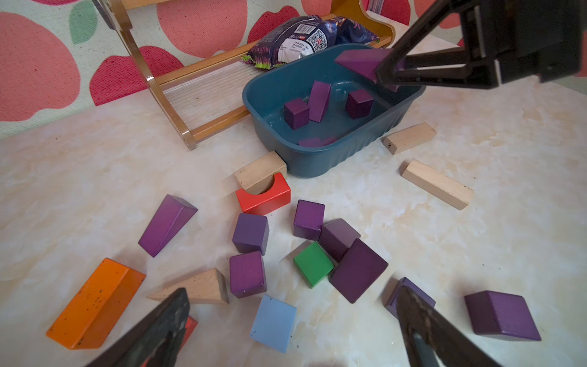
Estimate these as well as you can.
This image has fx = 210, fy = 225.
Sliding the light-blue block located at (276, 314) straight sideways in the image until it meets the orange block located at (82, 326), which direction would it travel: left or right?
left

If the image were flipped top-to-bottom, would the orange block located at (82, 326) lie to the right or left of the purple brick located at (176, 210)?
left

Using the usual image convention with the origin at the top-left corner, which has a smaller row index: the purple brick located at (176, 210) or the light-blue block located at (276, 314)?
the purple brick

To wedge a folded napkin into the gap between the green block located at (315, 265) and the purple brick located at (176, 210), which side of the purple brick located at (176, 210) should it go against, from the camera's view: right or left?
right

